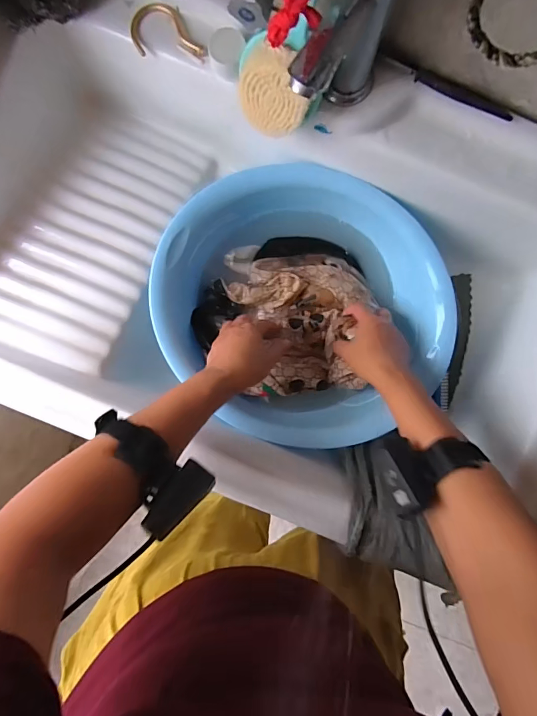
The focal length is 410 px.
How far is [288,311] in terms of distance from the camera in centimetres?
59.4

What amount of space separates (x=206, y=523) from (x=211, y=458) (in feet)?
0.641

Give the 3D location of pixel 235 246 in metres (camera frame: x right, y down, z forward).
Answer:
(-0.047, -0.160, 0.583)

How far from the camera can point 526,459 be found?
1.525ft

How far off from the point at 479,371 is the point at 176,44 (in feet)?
1.881

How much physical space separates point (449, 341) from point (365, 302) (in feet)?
0.410

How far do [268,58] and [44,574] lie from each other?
46.0cm

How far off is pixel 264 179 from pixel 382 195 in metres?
0.155

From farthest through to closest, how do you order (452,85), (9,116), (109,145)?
(109,145)
(9,116)
(452,85)

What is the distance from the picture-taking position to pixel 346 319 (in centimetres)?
55.3

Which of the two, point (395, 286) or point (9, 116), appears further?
point (395, 286)

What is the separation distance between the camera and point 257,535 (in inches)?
26.69

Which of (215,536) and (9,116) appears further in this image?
(215,536)

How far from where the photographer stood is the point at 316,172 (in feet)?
1.750

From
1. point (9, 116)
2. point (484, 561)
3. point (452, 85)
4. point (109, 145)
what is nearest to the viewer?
point (484, 561)

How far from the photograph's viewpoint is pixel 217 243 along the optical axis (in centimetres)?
56.7

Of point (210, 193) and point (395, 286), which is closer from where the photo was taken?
point (210, 193)

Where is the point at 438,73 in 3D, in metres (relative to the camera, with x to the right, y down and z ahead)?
(0.174, -0.293, 0.418)

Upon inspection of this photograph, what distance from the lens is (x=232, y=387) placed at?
0.427m

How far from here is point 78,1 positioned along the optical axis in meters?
0.432

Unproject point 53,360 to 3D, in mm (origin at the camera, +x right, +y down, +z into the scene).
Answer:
(-272, 3, 515)

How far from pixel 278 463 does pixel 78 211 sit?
43.2 cm

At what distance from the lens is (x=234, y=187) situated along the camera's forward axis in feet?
1.732
